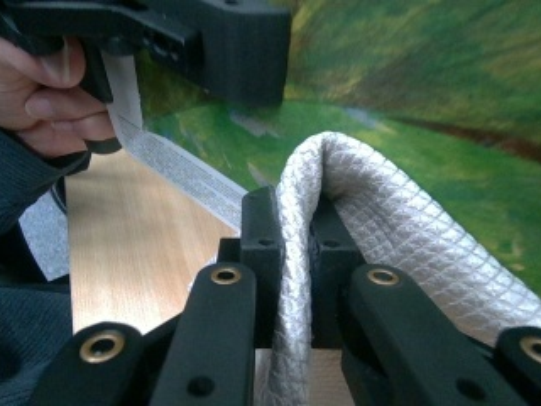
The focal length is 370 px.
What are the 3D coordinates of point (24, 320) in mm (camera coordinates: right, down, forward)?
(-179, 86, 255)

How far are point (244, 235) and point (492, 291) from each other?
5.3cm

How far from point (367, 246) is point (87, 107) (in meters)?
0.13

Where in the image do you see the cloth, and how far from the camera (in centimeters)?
(396, 235), 8.8 centimeters

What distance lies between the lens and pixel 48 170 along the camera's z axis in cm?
19.8

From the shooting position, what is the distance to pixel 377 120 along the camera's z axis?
8.0 centimetres

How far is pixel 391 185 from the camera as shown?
0.08 meters

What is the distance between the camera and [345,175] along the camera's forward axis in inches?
3.28

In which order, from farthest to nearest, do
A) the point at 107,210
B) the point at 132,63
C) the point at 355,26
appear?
1. the point at 107,210
2. the point at 132,63
3. the point at 355,26

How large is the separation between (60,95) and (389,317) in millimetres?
155

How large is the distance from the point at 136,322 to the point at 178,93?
0.524 feet

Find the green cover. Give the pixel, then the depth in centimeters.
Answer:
[462,102], 6.7 centimeters

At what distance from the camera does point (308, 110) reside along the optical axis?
8.8cm

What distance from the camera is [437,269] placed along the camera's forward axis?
84mm

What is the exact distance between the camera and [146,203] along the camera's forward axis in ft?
0.92

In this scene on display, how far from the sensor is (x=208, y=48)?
0.08 metres

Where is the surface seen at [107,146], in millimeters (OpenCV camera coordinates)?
(-85, -29, 184)

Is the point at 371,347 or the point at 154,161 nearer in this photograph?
the point at 371,347

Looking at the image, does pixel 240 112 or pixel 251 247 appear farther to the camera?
pixel 240 112
